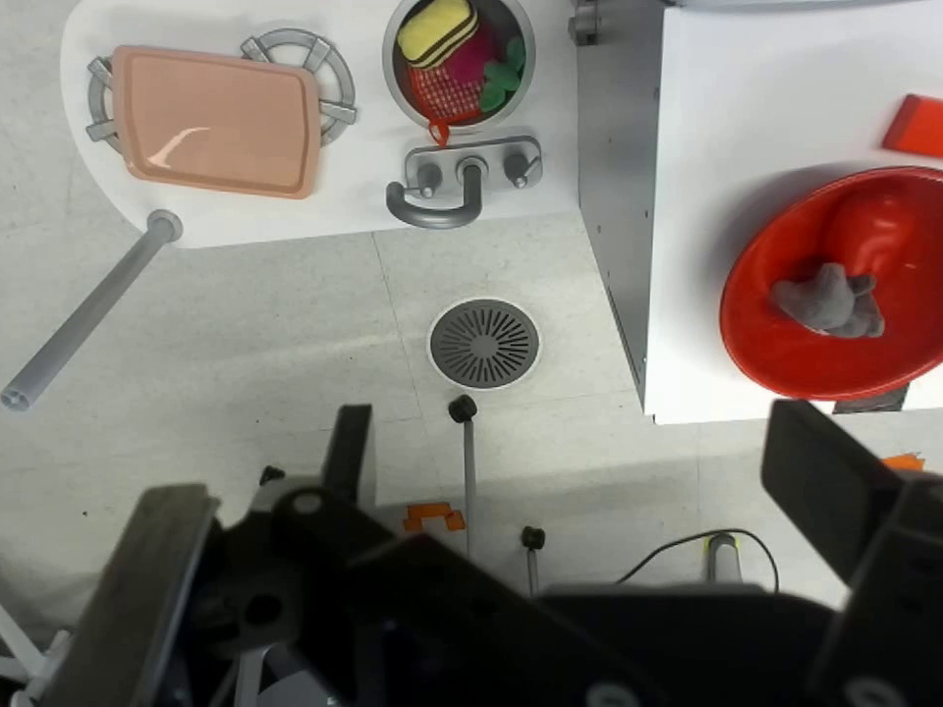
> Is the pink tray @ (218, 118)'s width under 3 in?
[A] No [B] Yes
[A]
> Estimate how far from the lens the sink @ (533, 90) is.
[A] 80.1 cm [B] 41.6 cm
[A]
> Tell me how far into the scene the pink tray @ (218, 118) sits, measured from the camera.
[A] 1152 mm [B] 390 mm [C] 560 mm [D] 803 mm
[D]
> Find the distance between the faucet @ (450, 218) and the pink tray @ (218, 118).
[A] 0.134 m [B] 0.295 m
[B]
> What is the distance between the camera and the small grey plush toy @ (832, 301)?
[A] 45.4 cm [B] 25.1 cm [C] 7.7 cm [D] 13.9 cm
[A]
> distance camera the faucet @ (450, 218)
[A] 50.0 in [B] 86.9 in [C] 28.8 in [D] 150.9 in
[C]
